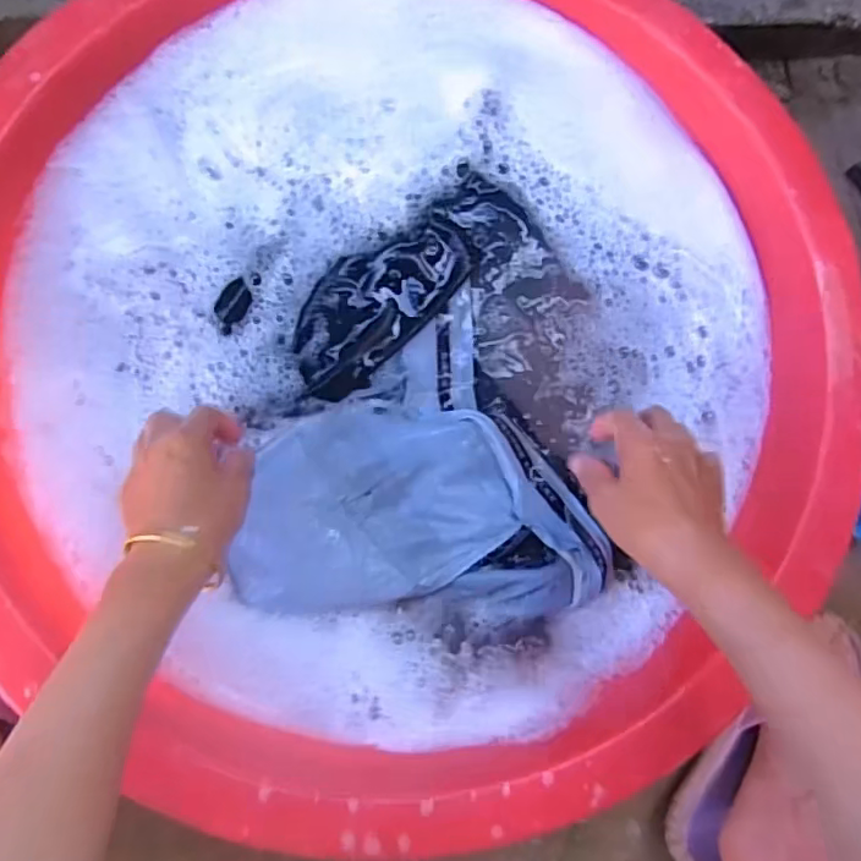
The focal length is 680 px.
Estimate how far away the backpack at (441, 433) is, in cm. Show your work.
Edge pixels: (469, 170), (469, 612)
Real size: about 35.1 cm
Apparent size = 612 - 170 = 442 px
Distance = focal length * real size / apparent size = 680 * 35.1 / 442 = 54.0 cm
